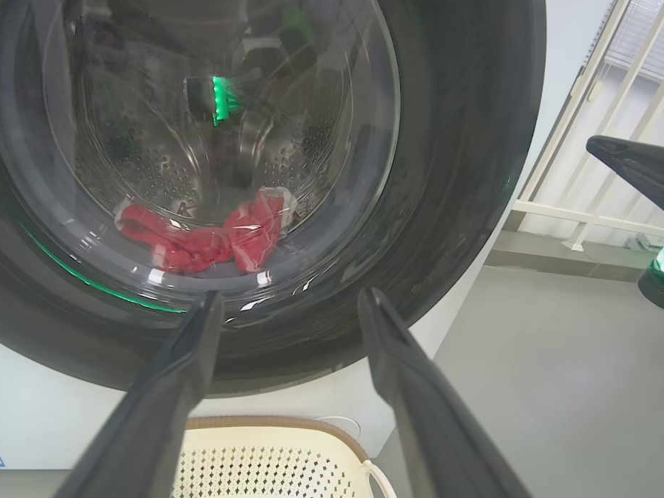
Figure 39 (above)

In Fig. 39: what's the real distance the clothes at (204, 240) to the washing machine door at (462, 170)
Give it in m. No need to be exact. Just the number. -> 0.25
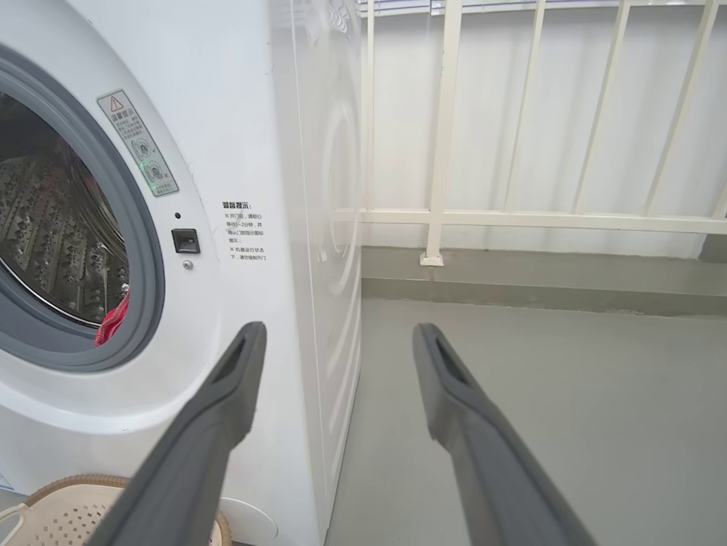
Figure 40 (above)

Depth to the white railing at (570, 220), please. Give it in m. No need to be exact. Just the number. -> 1.10
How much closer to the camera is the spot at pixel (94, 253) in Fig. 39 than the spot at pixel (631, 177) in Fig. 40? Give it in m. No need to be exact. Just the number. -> 0.81
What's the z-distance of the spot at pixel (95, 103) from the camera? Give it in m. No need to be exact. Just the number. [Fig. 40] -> 0.25
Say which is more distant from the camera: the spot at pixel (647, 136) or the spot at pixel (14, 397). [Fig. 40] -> spot at pixel (647, 136)
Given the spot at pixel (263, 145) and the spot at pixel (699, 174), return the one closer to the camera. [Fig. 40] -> spot at pixel (263, 145)
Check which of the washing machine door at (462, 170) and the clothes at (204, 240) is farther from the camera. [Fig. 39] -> clothes
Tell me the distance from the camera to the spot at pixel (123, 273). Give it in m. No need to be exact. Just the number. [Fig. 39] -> 0.30
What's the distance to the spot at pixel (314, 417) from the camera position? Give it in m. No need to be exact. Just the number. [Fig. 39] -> 0.44
